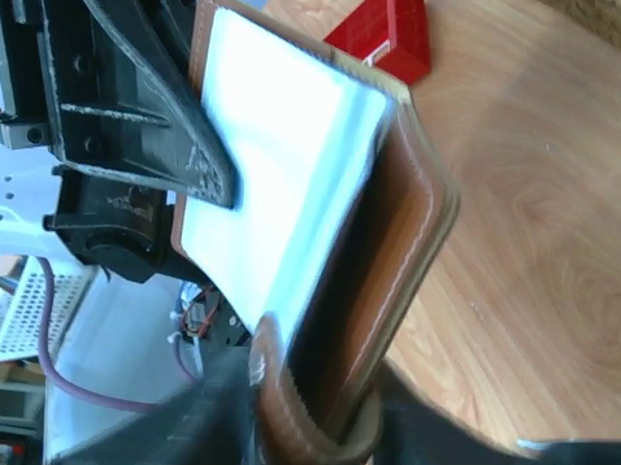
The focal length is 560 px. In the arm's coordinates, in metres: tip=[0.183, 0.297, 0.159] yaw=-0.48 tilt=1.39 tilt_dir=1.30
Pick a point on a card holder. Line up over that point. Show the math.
Card holder: at (317, 414)
Going straight down, the gripper lands at: (575, 426)
Offset right in the picture ≈ 0.032 m (measured parallel to the ground, though from here the point appears left of the landing spot)
Offset up in the picture ≈ -0.022 m (measured parallel to the ground, though from here the point appears above the landing spot)
Picture right, in the arm's axes = (cos(yaw), sin(yaw)) = (cos(-0.48), sin(-0.48)) = (0.887, -0.462)
Picture up, in the arm's axes = (-sin(yaw), cos(yaw)) = (0.462, 0.887)
Move = offset right · picture right + offset up · picture up = 0.032 · (0.887, -0.462) + (-0.022) · (0.462, 0.887) = (0.018, -0.034) m
Target = tip + move = (0.183, 0.297) + (0.018, -0.034) = (0.201, 0.263) m
Distance to move = √(0.018² + (-0.034)²) = 0.038 m
Lined up before moving (within 0.02 m)? 0.038 ≥ 0.02, so no
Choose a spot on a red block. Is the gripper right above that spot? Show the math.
Red block: at (378, 34)
Going straight down, the gripper lands at: (575, 426)
Offset right in the picture ≈ -0.076 m
Offset up in the picture ≈ 0.275 m
Picture right, in the arm's axes = (cos(yaw), sin(yaw)) = (cos(-0.48), sin(-0.48)) = (0.887, -0.462)
Picture up, in the arm's axes = (-sin(yaw), cos(yaw)) = (0.462, 0.887)
Move = offset right · picture right + offset up · picture up = -0.076 · (0.887, -0.462) + 0.275 · (0.462, 0.887) = (0.060, 0.279) m
Target = tip + move = (0.183, 0.297) + (0.060, 0.279) = (0.243, 0.576) m
Distance to move = √(0.060² + 0.279²) = 0.285 m
Lined up (within 0.02 m)? 0.285 ≥ 0.02, so no
